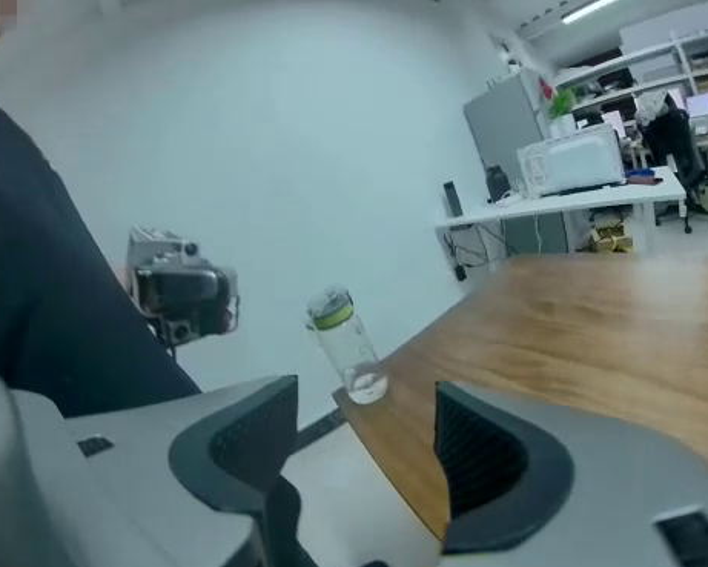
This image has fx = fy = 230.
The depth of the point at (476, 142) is 143 centimeters.
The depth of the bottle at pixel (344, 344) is 31 centimeters.
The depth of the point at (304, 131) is 101 centimeters.
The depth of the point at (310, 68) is 96 centimeters.
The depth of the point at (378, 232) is 121 centimeters.
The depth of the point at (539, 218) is 127 centimeters.
